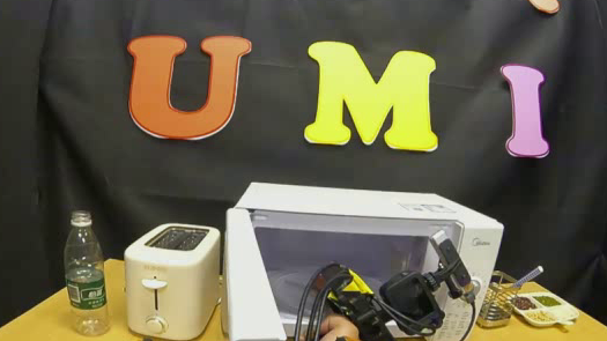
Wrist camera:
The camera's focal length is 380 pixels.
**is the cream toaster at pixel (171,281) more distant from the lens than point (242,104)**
no

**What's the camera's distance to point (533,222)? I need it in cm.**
90.0 cm, roughly.

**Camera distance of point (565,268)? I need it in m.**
Approximately 0.917 m.

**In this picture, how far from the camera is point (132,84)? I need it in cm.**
It's roughly 78.1 cm from the lens.

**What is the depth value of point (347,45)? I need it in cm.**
Point (347,45) sits about 86.8 cm away.

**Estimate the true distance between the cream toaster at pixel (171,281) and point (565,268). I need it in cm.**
approx 115.0 cm

